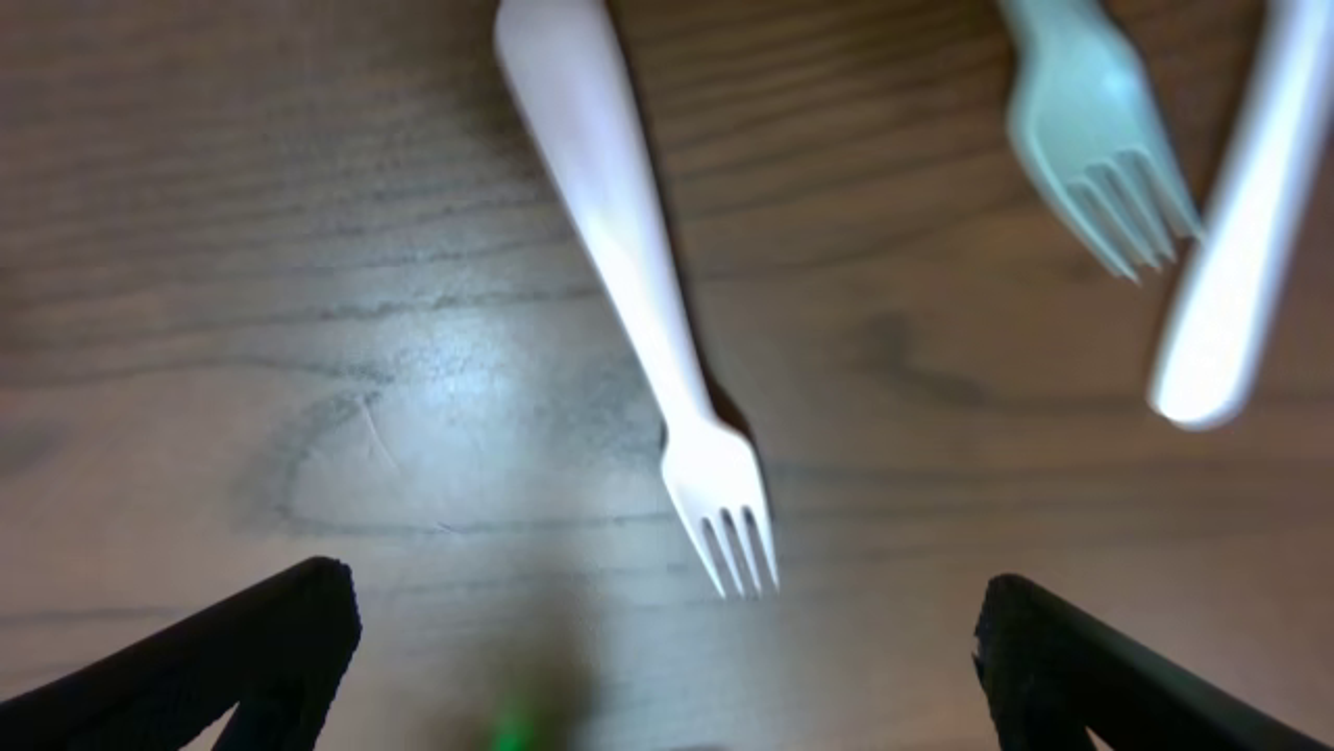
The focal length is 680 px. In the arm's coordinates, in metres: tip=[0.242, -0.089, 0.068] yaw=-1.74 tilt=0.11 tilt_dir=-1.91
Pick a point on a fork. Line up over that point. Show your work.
Fork: at (1091, 144)
Spot straight below the gripper: (626, 366)
Gap right in the image ≈ 0.106 m
Gap up in the image ≈ 0.054 m
Image right, in the arm's axes = (cos(yaw), sin(yaw)) = (cos(-1.74), sin(-1.74)) = (-0.168, -0.986)
Image up, in the arm's axes = (-sin(yaw), cos(yaw)) = (0.986, -0.168)
Move = gap right · image right + gap up · image up = 0.106 · (-0.168, -0.986) + 0.054 · (0.986, -0.168) = (0.035, -0.114) m
New position = tip + move = (0.242, -0.089) + (0.035, -0.114) = (0.277, -0.203) m
Length of the move = √(0.035² + (-0.114)²) = 0.119 m
Lined up already (within 0.02 m)? 0.119 ≥ 0.02, so no
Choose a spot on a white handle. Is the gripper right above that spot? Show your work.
White handle: at (1212, 347)
Spot straight below the gripper: (626, 366)
Gap right in the image ≈ 0.156 m
Gap up in the image ≈ 0.001 m
Image right, in the arm's axes = (cos(yaw), sin(yaw)) = (cos(-1.74), sin(-1.74)) = (-0.168, -0.986)
Image up, in the arm's axes = (-sin(yaw), cos(yaw)) = (0.986, -0.168)
Move = gap right · image right + gap up · image up = 0.156 · (-0.168, -0.986) + 0.001 · (0.986, -0.168) = (-0.025, -0.154) m
New position = tip + move = (0.242, -0.089) + (-0.025, -0.154) = (0.217, -0.243) m
Length of the move = √((-0.025)² + (-0.154)²) = 0.156 m
Lined up (within 0.02 m)? 0.156 ≥ 0.02, so no
